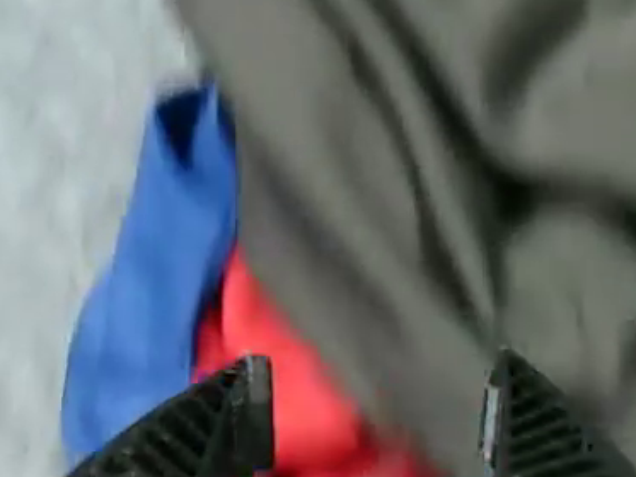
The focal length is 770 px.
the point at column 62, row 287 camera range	240 mm
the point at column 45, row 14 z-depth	268 mm
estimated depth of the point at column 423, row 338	170 mm
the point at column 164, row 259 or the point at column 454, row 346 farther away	The point at column 164, row 259
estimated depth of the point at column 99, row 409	203 mm
